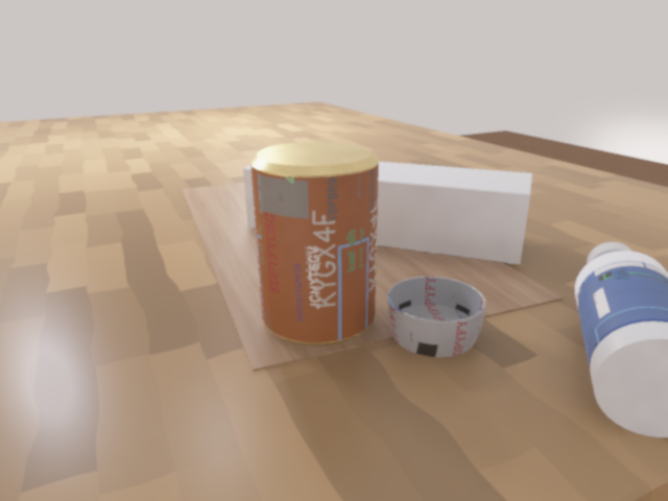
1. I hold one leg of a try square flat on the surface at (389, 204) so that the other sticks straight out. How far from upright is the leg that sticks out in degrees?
About 90 degrees.
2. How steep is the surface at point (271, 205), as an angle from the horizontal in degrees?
About 90 degrees.
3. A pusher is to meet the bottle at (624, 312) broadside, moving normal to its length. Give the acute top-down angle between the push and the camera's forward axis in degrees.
About 71 degrees.
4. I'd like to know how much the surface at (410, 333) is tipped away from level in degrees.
About 84 degrees.
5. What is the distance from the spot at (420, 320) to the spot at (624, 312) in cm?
About 10cm.
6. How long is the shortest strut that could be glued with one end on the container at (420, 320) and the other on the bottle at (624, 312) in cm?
About 5cm.
